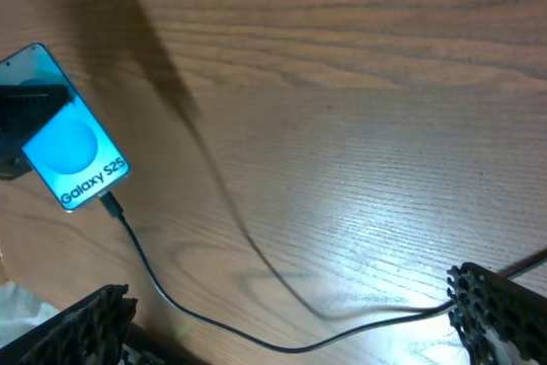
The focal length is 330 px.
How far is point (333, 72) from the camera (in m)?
0.270
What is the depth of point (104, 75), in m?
0.417
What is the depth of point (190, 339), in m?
0.460
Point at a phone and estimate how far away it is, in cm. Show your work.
Pixel: (74, 156)
Edge pixels: (24, 144), (84, 102)
Span in the image = sqrt((84 - 24)^2 + (144 - 102)^2) = 73 px
True span: about 6.3 cm
Distance = focal length * true span / span in the image = 330 * 6.3 / 73 = 28.5 cm
